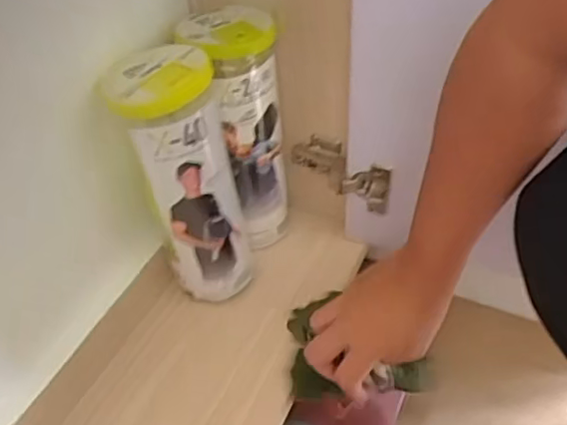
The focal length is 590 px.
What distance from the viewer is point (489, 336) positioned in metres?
0.638

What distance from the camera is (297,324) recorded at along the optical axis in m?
0.519

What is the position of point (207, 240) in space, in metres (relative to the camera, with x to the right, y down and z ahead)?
(-0.065, 0.024, 0.505)

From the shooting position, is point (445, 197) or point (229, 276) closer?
point (445, 197)

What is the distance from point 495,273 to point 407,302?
0.225m

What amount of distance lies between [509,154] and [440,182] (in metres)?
0.051

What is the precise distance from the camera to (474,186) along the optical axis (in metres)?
0.377

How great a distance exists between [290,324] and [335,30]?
262 mm

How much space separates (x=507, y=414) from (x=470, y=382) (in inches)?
1.77

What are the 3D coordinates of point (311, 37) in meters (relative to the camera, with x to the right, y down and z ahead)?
(0.025, -0.156, 0.526)

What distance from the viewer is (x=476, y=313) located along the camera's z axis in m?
0.654

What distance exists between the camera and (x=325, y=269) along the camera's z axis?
0.593m

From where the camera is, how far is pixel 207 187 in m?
0.471

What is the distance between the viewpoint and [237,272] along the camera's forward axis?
544 mm

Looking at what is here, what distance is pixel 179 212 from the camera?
0.481 m

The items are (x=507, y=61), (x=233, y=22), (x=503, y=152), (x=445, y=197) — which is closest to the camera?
(x=507, y=61)

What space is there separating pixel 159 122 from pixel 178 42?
80mm

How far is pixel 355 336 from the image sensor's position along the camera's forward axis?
0.445 metres

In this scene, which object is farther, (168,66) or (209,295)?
(209,295)

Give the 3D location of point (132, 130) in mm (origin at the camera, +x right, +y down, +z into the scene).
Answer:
(-108, -59, 423)

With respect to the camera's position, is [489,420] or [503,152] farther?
[489,420]

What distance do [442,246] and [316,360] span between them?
0.139m

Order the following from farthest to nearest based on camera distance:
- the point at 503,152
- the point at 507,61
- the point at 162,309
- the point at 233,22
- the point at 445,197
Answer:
the point at 162,309 > the point at 233,22 > the point at 445,197 > the point at 503,152 > the point at 507,61
